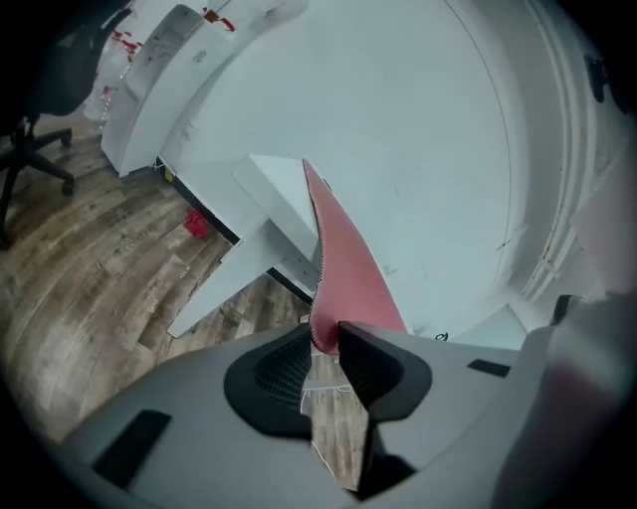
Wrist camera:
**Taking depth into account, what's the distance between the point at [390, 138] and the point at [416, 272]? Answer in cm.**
106.6 centimeters

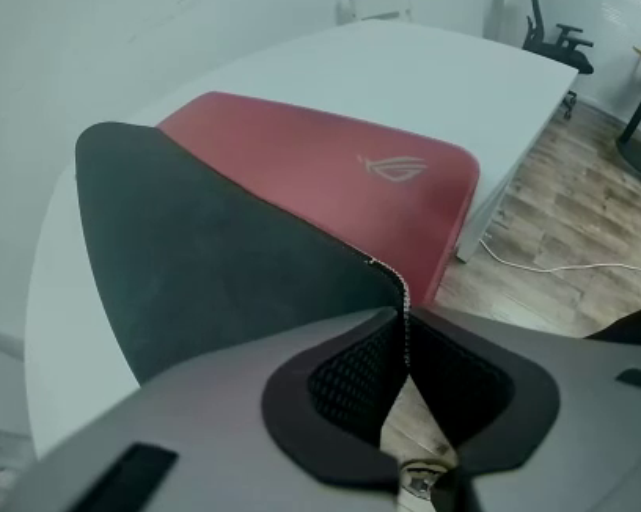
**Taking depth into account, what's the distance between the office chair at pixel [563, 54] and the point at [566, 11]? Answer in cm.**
58.1 centimeters

